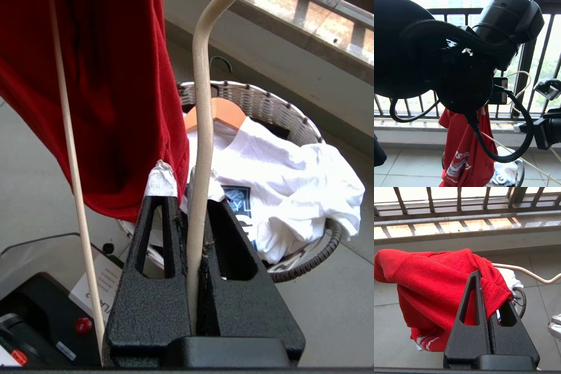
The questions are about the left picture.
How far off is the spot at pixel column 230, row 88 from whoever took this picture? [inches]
Close to 25 in.
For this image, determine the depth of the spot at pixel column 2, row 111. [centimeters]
Around 100 cm.
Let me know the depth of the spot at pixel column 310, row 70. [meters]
About 0.81 m.
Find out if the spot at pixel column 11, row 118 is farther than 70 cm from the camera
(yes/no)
Yes
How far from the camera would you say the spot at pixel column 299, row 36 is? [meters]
About 0.73 m from the camera.
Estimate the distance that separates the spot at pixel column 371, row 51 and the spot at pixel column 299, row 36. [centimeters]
approx 14 cm
